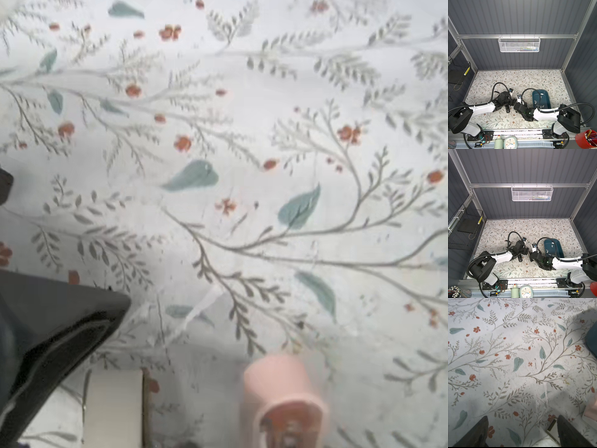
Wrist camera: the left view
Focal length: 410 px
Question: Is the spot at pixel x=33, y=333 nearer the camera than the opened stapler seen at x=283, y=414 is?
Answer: yes

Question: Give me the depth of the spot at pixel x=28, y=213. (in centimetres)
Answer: approx. 22.5 centimetres

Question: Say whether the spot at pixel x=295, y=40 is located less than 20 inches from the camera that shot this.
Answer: yes

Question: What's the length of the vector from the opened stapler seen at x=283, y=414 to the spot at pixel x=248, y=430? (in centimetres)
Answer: approx. 1.3 centimetres

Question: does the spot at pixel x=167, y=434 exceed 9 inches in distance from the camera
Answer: no

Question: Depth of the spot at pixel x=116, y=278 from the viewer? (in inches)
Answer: approx. 8.4 inches

